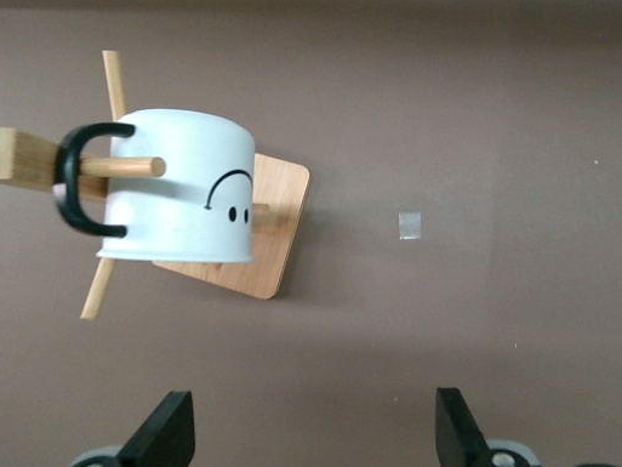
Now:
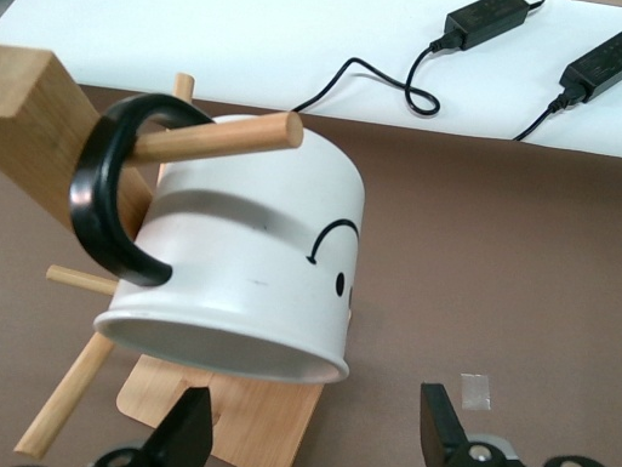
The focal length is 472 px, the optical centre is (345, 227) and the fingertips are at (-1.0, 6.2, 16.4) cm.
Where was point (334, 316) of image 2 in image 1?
[231, 233]
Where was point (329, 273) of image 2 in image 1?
[222, 211]
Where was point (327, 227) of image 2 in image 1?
[216, 182]
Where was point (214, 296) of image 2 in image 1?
[153, 241]
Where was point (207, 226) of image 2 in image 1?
[140, 199]
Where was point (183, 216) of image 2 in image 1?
[126, 193]
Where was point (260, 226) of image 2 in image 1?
[170, 195]
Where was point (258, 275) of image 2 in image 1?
[176, 225]
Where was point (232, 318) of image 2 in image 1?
[166, 253]
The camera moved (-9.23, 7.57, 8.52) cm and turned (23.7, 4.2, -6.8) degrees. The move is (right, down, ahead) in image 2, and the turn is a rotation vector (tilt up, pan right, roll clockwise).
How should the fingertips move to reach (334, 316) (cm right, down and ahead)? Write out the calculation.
In image 1: (231, 233)
Lens distortion: small
With the camera's turn undone = (231, 233) rotated by (-23.7, -4.2, 6.8) degrees = (168, 425)
Parallax in x = 168 − 334 = -166 px
Pixels from centre = 168 − 345 = -177 px
Depth = (focal length × move right − pixels from centre × move ahead) ÷ parallax = (472 × (-9.23) − (-177) × 8.52) ÷ (-166) = (-4356.56 − (-1508.04)) ÷ (-166) = -2848.52 ÷ (-166) = 17.2 cm
Right of the camera = (x − centre x) × depth ÷ focal length = (334 − 345) × 17.2 ÷ 472 = -0.4 cm
Down from the camera = (y − centre y) × depth ÷ focal length = (316 − 227) × 17.2 ÷ 472 = 3.2 cm
From the fingertips = (right, down, depth) − fingertips = (-0.4, 3.2, 17.2) − (-1.0, 6.2, 16.4) = (0.6, -3.0, 0.8) cm
Between the fingers? no
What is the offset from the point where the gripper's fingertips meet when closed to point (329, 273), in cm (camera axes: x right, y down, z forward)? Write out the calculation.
In image 1: (222, 211)
Lens distortion: small
With the camera's turn undone = (222, 211) rotated by (-23.7, -4.2, 6.8) degrees = (164, 398)
Parallax in x = 164 − 329 = -165 px
Pixels from centre = 164 − 345 = -181 px
Depth = (focal length × move right − pixels from centre × move ahead) ÷ parallax = (472 × (-9.23) − (-181) × 8.52) ÷ (-165) = (-4356.56 − (-1542.12)) ÷ (-165) = -2814.44 ÷ (-165) = 17.1 cm
Right of the camera = (x − centre x) × depth ÷ focal length = (329 − 345) × 17.1 ÷ 472 = -0.6 cm
Down from the camera = (y − centre y) × depth ÷ focal length = (273 − 227) × 17.1 ÷ 472 = 1.7 cm
From the fingertips = (right, down, depth) − fingertips = (-0.6, 1.7, 17.1) − (-1.0, 6.2, 16.4) = (0.4, -4.5, 0.7) cm
Between the fingers? no
